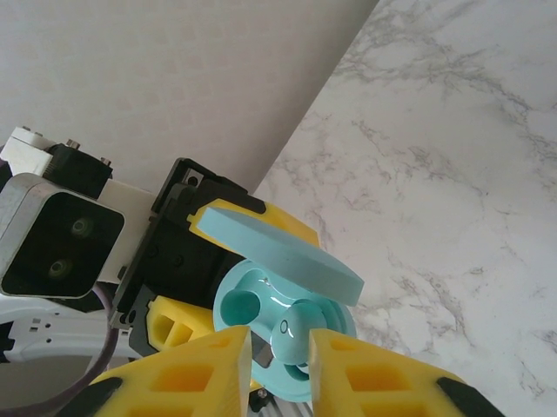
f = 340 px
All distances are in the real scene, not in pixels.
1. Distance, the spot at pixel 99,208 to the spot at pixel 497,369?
374 millimeters
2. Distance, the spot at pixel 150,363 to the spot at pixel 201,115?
663 millimeters
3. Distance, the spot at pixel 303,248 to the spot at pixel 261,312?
45 millimeters
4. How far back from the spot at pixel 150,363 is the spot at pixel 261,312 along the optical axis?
58 millimeters
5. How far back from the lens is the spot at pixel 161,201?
181 millimeters
